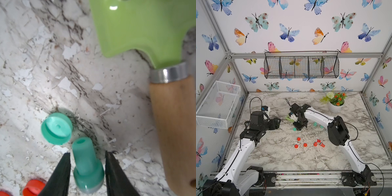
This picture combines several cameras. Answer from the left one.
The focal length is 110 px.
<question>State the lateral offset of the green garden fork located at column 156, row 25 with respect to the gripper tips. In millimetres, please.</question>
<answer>41 mm to the right</answer>
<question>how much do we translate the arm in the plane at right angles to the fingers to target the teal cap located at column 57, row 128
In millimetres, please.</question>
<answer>26 mm to the left / 20 mm up</answer>
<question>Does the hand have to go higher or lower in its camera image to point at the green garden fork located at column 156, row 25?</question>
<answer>up</answer>
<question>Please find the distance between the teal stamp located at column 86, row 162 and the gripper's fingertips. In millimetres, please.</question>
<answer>11 mm</answer>
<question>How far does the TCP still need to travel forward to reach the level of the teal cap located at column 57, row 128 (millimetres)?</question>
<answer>14 mm</answer>
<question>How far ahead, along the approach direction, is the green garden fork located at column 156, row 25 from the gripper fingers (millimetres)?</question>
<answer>12 mm</answer>
